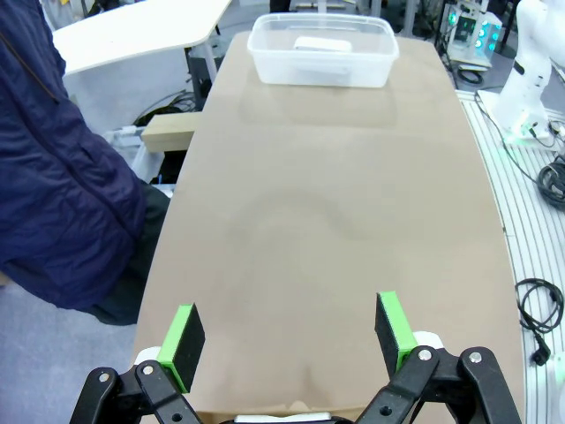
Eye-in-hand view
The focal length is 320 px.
How far is the spot at pixel x=266, y=185 from where the picture was taken?

553 mm

Which is nearer in depth, the spot at pixel x=376, y=352 or the spot at pixel x=519, y=38?

The spot at pixel x=376, y=352

What's the z-distance of the spot at pixel x=496, y=30 from the camera?

2015 mm

Camera distance of the spot at pixel x=237, y=81?

716 mm

